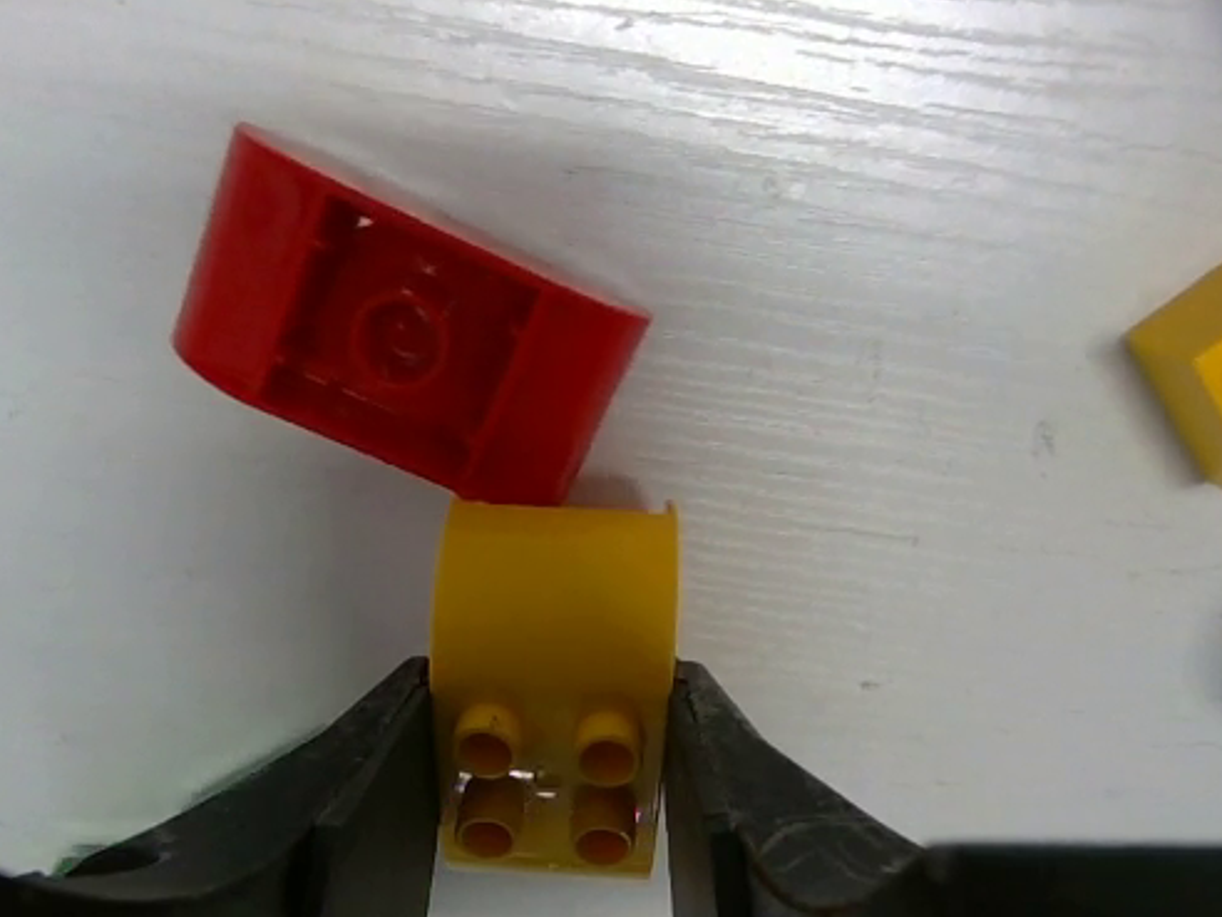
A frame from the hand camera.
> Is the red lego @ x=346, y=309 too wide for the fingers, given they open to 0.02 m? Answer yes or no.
Yes
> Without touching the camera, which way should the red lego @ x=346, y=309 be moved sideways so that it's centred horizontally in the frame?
Right
